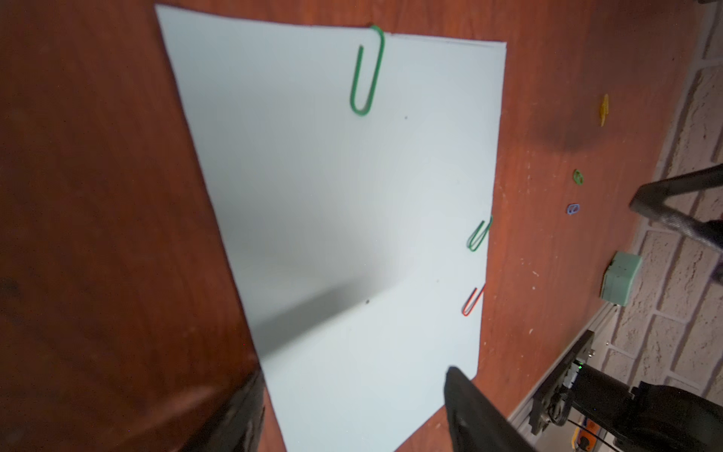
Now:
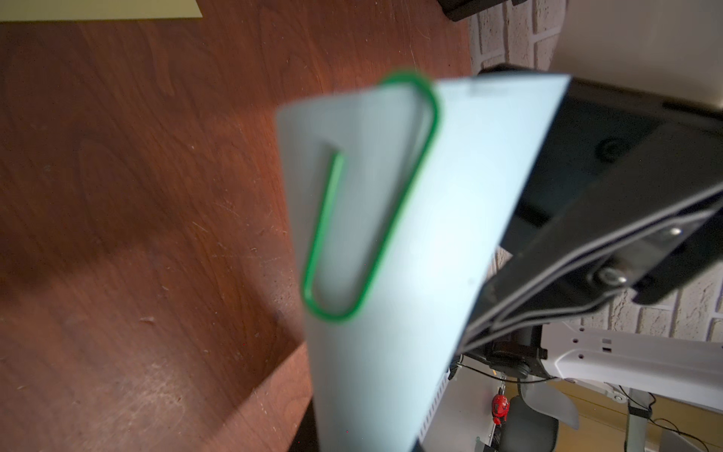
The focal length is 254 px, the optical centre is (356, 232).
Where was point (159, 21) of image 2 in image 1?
out of view
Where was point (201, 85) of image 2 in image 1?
out of view
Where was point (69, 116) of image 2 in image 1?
out of view
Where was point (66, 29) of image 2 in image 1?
out of view
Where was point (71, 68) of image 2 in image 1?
out of view
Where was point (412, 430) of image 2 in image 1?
moved
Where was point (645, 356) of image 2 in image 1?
out of view
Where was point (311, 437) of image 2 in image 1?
on the gripper
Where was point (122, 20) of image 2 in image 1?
out of view
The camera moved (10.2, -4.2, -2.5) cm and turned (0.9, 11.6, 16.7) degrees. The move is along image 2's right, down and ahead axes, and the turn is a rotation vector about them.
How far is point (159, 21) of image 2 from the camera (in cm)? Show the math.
In image 1: out of view, so can't triangulate
Depth ≈ 13.7 cm
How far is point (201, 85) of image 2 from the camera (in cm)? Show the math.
In image 1: out of view, so can't triangulate
Depth ≈ 15.2 cm
